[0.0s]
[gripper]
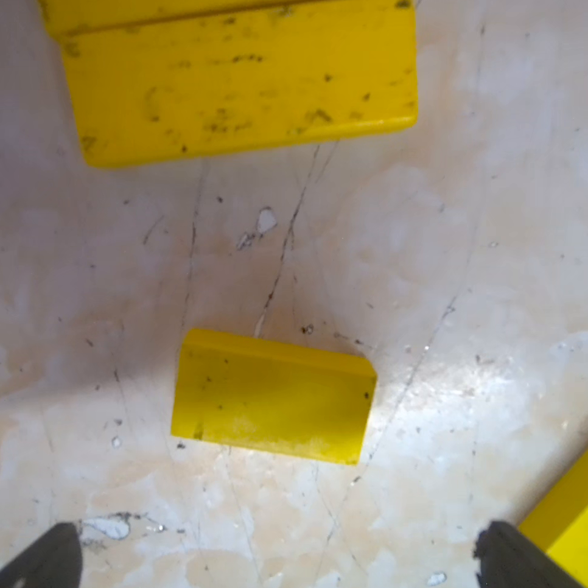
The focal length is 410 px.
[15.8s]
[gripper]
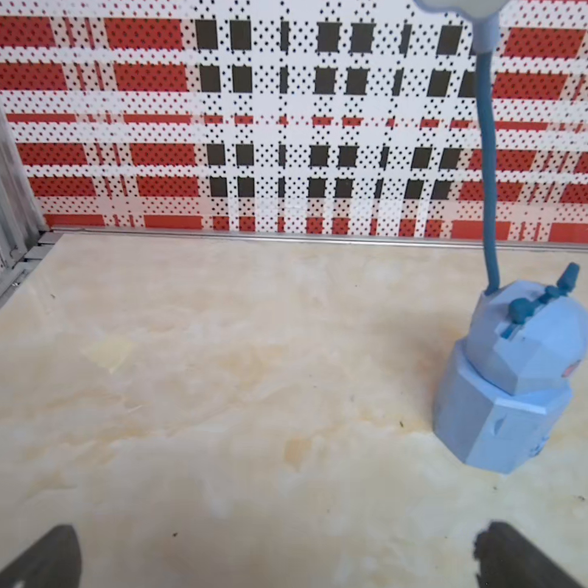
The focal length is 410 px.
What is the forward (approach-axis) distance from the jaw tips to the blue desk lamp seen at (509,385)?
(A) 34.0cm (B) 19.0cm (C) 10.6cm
(C)
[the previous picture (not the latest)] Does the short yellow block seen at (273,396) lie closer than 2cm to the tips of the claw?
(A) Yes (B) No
(B)
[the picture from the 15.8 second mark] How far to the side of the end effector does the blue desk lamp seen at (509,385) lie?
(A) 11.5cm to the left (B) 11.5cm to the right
(B)
